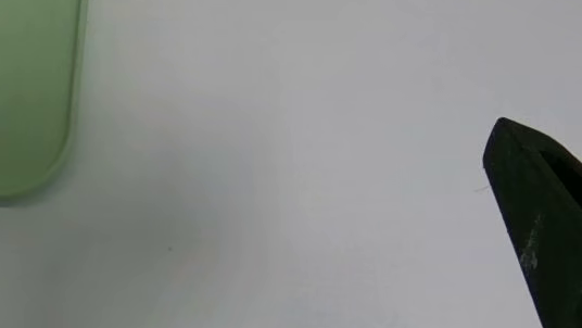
In this picture, how far from the camera is the spot at (214, 112)? No need to be exact.
Answer:
0.34 metres
Is the gap between the camera and the spot at (517, 63) smaller than 0.15 metres?
Answer:
no
depth from camera for the spot at (410, 77)
No need to be exact.
Answer:
0.36 metres
How far is the spot at (484, 133) from the spot at (517, 63)? No need to be exact.
Answer:
0.04 metres
what depth is the spot at (90, 9) at
No need to be exact.
Answer:
0.35 metres
